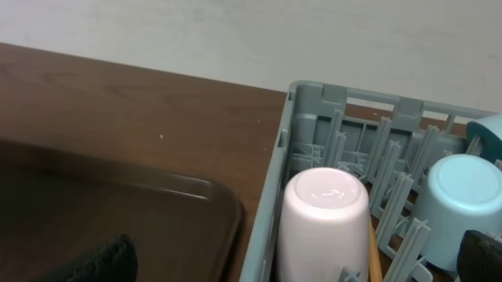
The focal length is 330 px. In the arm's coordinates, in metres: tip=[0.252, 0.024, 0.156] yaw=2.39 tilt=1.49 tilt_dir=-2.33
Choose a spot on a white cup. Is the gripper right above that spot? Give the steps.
White cup: at (323, 232)
Where the gripper would land: below the picture
Gap right in the picture: about 0.028 m
Gap up in the picture: about 0.080 m
Picture right, in the arm's axes = (cos(yaw), sin(yaw)) = (cos(2.39), sin(2.39)) = (-0.731, 0.683)
Picture up, in the arm's axes = (-sin(yaw), cos(yaw)) = (-0.683, -0.731)
Move = gap right * picture right + gap up * picture up = 0.028 * (-0.731, 0.683) + 0.080 * (-0.683, -0.731) = (-0.075, -0.039) m
Target = tip + move = (0.252, 0.024) + (-0.075, -0.039) = (0.177, -0.015) m
Length of the move = sqrt((-0.075)^2 + (-0.039)^2) = 0.085 m
Lined up (within 0.02 m)? 0.085 >= 0.02, so no
